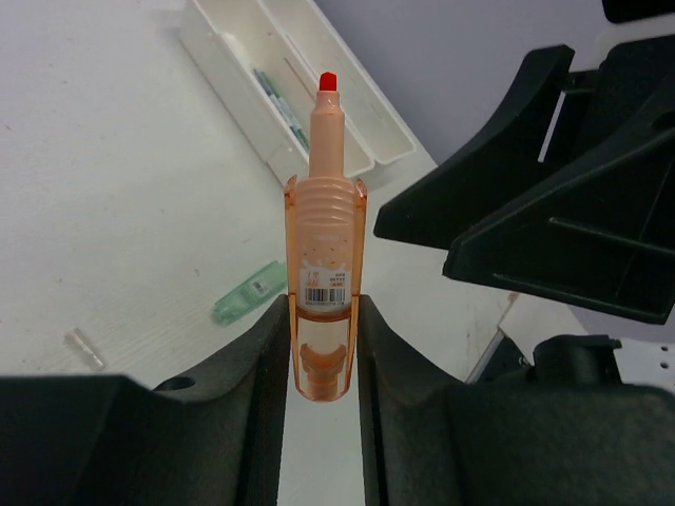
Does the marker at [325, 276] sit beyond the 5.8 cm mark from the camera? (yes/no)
yes
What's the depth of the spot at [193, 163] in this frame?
41.0 cm
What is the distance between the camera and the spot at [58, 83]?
36.5 cm
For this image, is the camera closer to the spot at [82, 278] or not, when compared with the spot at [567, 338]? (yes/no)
yes
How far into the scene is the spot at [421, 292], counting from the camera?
51.7 cm
